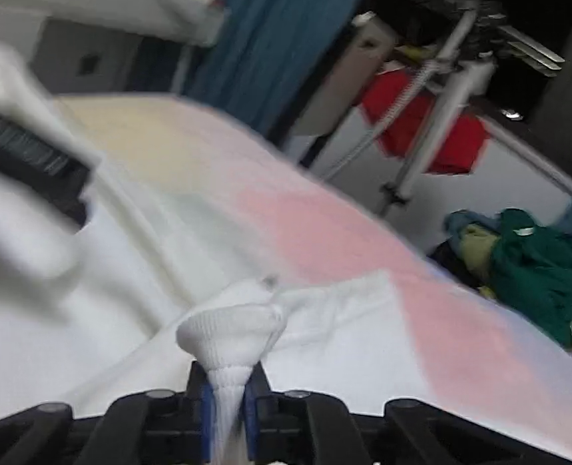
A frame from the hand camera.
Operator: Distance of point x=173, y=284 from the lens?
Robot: 36.3 cm.
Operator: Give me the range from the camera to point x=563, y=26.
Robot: 168.7 cm.
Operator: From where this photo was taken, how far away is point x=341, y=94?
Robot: 134.4 cm.
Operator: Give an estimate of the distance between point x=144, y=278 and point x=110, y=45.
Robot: 202.0 cm.
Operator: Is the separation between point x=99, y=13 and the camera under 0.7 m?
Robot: No.
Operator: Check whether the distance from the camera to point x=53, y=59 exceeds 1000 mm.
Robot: Yes.
